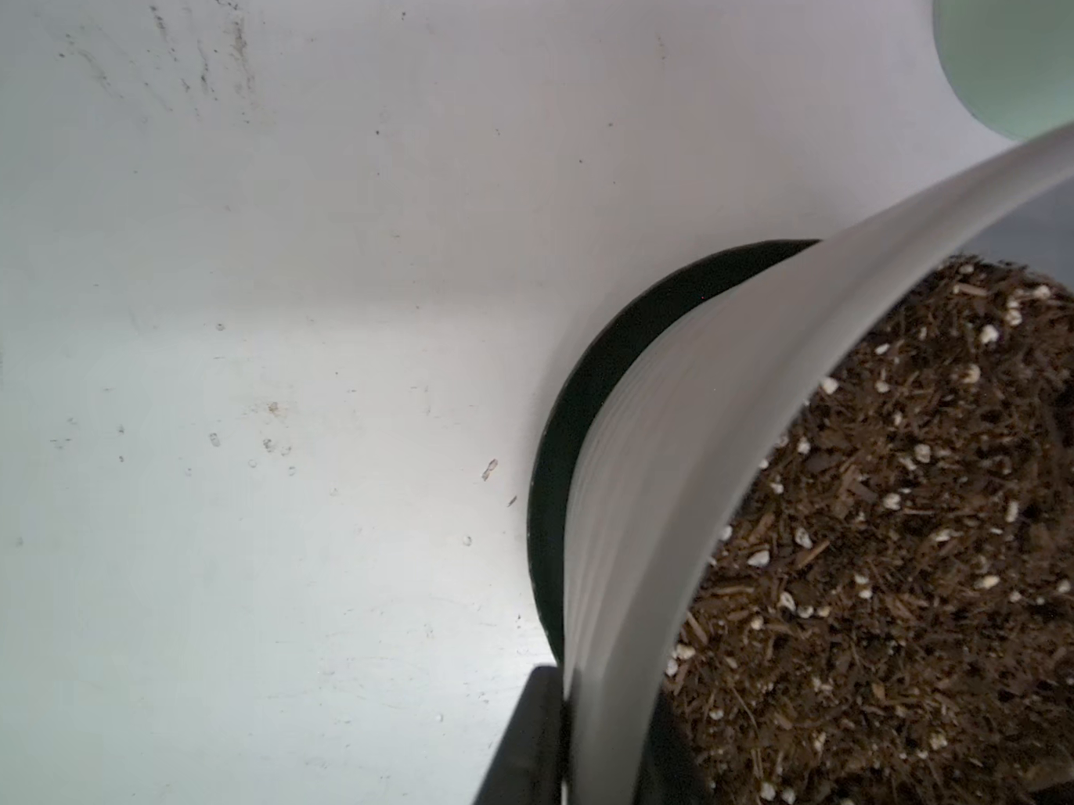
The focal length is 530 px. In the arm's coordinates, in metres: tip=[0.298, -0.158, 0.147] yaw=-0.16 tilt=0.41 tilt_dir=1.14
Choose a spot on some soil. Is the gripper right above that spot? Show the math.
Soil: pixel (941, 667)
Going straight down, the gripper lands at: (596, 690)
Error right in the image ≈ 0.101 m
Error up in the image ≈ -0.026 m (measured in the arm's xy plane; from this camera angle, the point appears above the landing spot)
Image right, in the arm's axes = (cos(yaw), sin(yaw)) = (cos(-0.16), sin(-0.16)) = (0.987, -0.159)
Image up, in the arm's axes = (-sin(yaw), cos(yaw)) = (0.159, 0.987)
Move = error right * image right + error up * image up = 0.101 * (0.987, -0.159) + (-0.026) * (0.159, 0.987) = (0.096, -0.042) m
New position = tip + move = (0.298, -0.158) + (0.096, -0.042) = (0.394, -0.200) m
Length of the move = sqrt(0.096^2 + (-0.042)^2) = 0.105 m
Lined up (within 0.02 m)? 0.105 >= 0.02, so no
